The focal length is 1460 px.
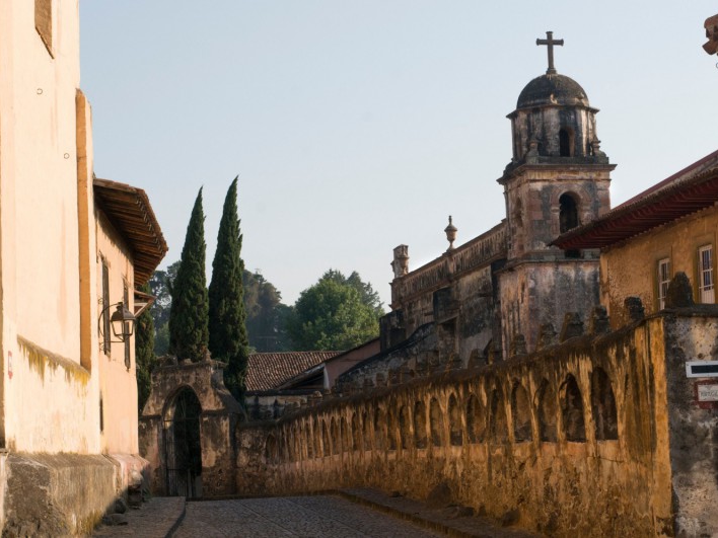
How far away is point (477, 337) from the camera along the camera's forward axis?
47.9 m

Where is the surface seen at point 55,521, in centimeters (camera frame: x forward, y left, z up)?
(1452, 302, -251)

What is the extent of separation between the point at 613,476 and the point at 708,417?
2.00 m

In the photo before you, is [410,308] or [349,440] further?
[410,308]

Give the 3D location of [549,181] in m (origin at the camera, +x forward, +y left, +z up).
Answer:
(41.45, -5.40, 2.48)

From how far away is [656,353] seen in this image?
562 inches

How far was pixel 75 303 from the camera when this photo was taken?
2015 centimetres

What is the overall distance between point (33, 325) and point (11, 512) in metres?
2.84

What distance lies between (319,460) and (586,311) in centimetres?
848

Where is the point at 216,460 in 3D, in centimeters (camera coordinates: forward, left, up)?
(5168, 505, -679)

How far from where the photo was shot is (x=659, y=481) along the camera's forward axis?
563 inches

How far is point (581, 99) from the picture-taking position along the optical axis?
41.8 m

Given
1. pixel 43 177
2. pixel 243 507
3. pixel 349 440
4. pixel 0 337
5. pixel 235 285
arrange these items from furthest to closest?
pixel 235 285 > pixel 349 440 > pixel 243 507 > pixel 43 177 > pixel 0 337

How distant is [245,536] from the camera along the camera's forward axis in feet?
70.8

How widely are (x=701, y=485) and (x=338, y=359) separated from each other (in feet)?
163

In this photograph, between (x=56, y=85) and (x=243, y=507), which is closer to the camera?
(x=56, y=85)

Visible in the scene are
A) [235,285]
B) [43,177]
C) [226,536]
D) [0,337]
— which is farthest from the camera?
[235,285]

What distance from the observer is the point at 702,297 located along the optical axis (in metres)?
24.4

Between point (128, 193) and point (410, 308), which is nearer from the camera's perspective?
point (128, 193)

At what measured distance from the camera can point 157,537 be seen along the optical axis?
64.0 ft

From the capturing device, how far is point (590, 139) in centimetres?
4195

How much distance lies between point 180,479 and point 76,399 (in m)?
34.9

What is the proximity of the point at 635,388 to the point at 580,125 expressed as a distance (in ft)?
90.2
